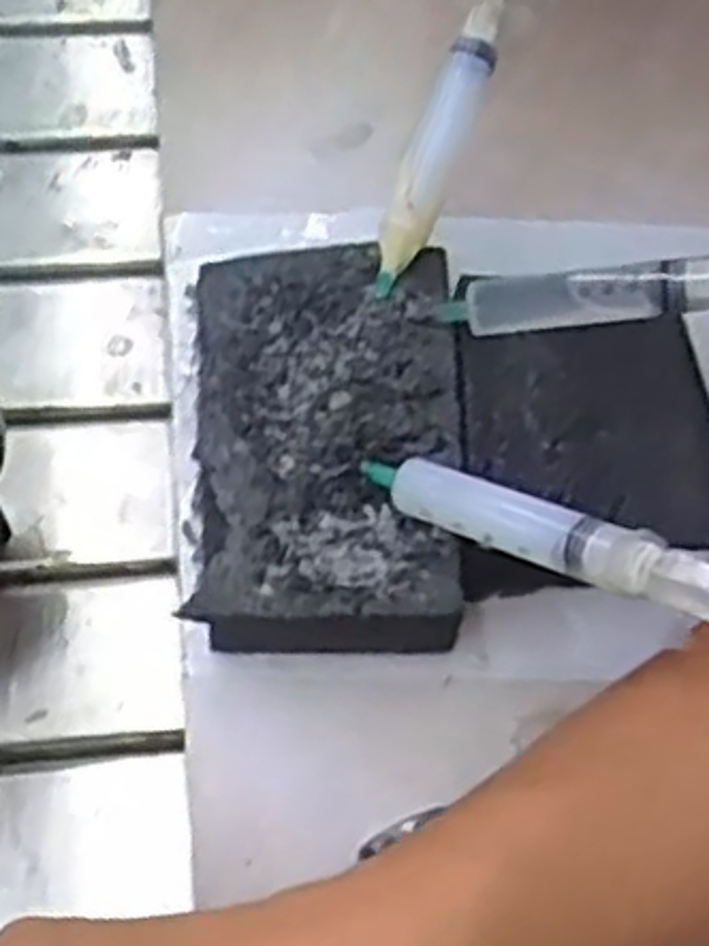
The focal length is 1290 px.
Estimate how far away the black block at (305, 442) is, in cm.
40.5
